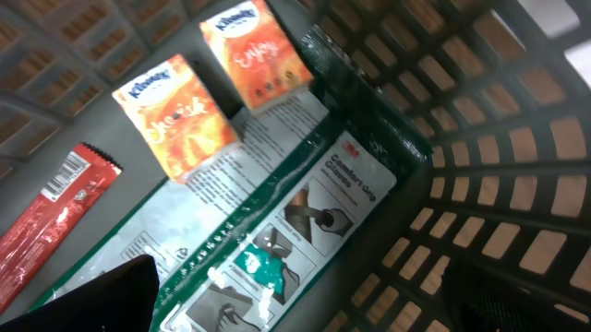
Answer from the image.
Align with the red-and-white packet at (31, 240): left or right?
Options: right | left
left
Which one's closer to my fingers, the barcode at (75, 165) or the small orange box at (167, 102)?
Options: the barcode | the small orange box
the small orange box
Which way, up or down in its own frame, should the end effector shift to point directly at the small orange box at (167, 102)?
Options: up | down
up
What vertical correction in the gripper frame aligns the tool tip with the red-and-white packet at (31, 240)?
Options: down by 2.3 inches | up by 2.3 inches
down by 2.3 inches
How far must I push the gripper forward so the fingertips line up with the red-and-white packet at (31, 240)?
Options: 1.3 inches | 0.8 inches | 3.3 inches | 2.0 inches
3.3 inches
